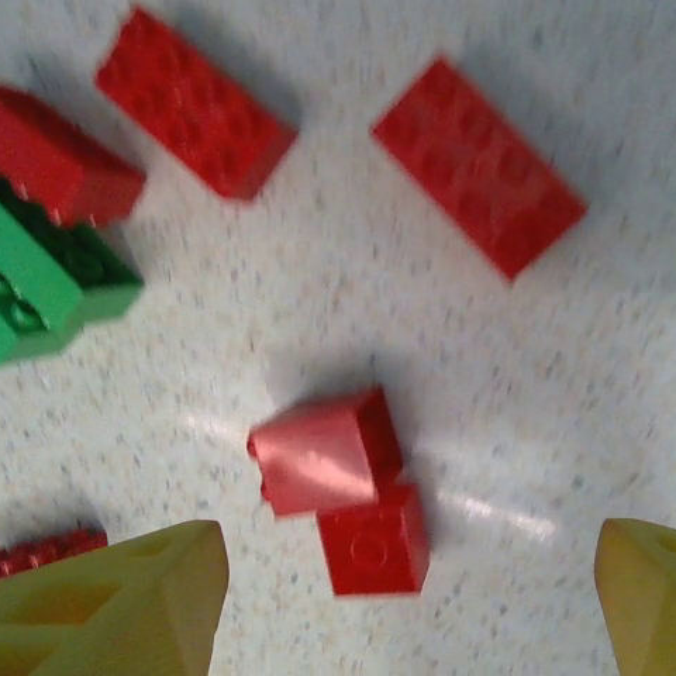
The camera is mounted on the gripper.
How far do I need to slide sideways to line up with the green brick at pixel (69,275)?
For the green brick at pixel (69,275): 11.6cm left.
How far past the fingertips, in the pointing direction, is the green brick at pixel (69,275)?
About 10.9cm along the axis.
